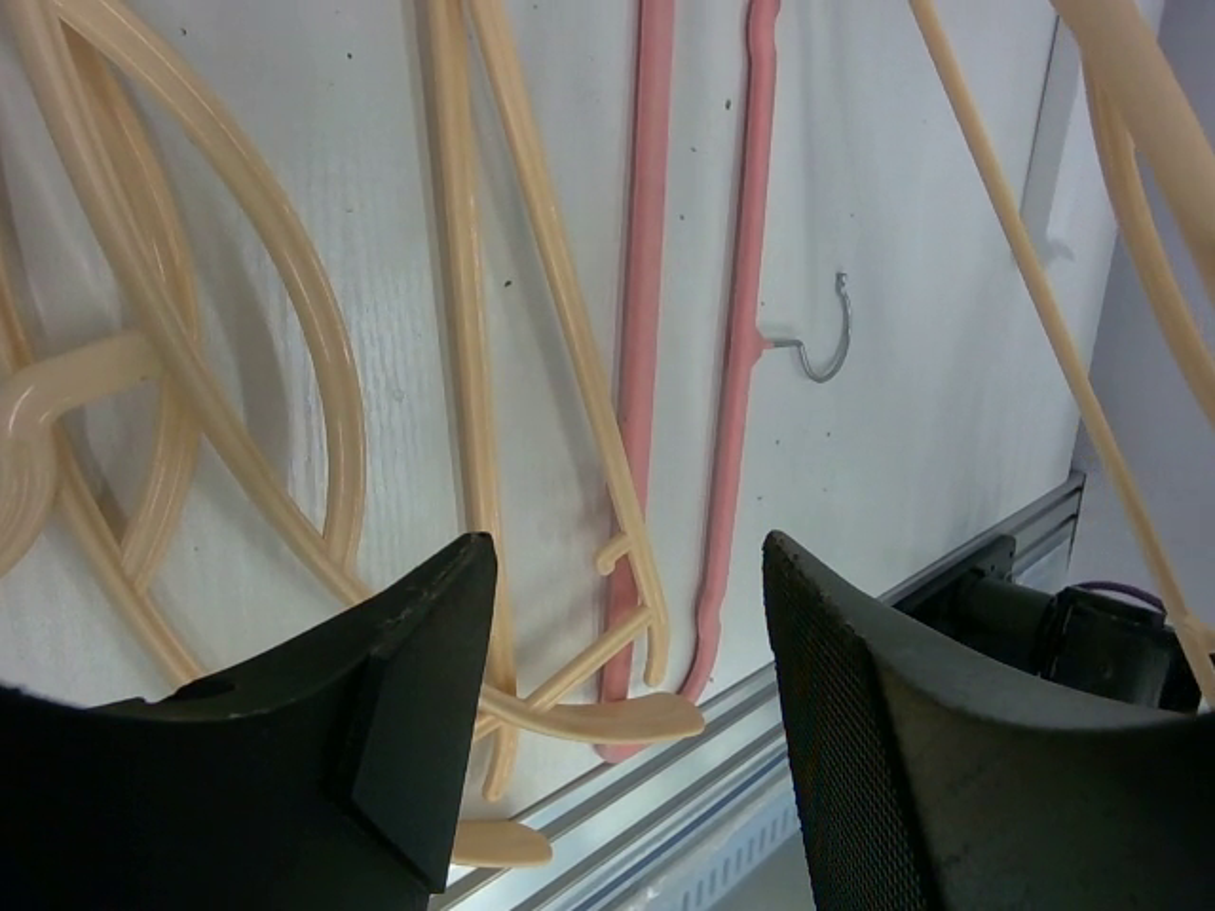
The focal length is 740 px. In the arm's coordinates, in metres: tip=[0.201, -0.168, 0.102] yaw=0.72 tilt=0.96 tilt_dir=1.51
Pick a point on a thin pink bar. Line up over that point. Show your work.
Thin pink bar: pixel (745, 342)
Going straight down, the gripper lands at: (402, 469)
Offset right in the image ≈ 0.151 m
Offset up in the image ≈ 0.026 m
Image right, in the arm's axes = (cos(yaw), sin(yaw)) = (cos(0.72), sin(0.72)) = (0.752, 0.659)
Image up, in the arm's axes = (-sin(yaw), cos(yaw)) = (-0.659, 0.752)
Move = offset right × image right + offset up × image up = 0.151 × (0.752, 0.659) + 0.026 × (-0.659, 0.752) = (0.096, 0.119) m
New position = tip + move = (0.201, -0.168) + (0.096, 0.119) = (0.297, -0.049) m
Length of the move = √(0.096² + 0.119²) = 0.153 m
Lined up before the move (within 0.02 m)? 0.153 ≥ 0.02, so no
